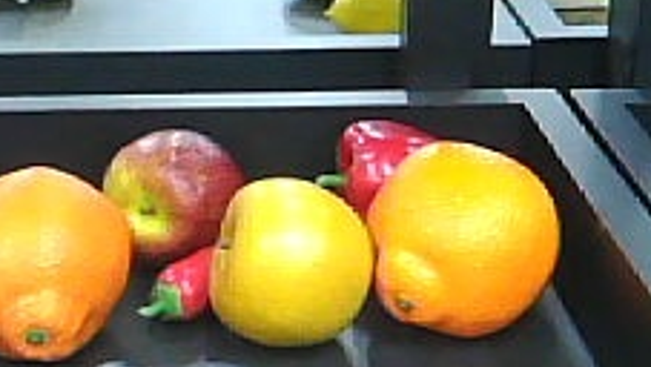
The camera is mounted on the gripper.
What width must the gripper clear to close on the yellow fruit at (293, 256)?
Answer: 8 centimetres.
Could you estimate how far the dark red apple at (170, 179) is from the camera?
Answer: 76 centimetres.
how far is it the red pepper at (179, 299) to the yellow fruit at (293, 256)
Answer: 8 centimetres.
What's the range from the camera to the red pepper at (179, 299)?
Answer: 73 centimetres.
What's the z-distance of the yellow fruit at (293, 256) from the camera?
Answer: 68 centimetres.
